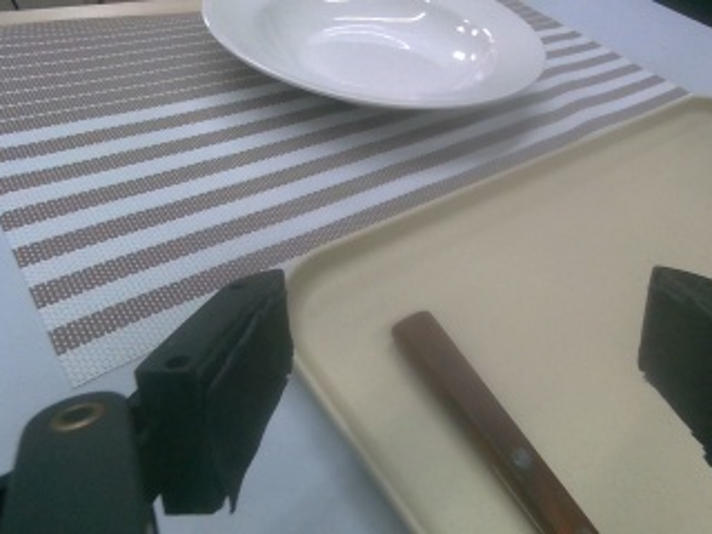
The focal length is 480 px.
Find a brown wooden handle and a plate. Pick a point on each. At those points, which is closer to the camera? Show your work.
Brown wooden handle: pixel (426, 343), depth ≈ 17.5 cm
Plate: pixel (412, 54), depth ≈ 34.2 cm
Depths: 17.5 < 34.2
Closer: brown wooden handle
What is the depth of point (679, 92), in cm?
39.4
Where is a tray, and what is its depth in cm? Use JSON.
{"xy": [695, 192], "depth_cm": 28.9}
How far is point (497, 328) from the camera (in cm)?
19.5
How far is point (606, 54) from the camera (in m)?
0.422
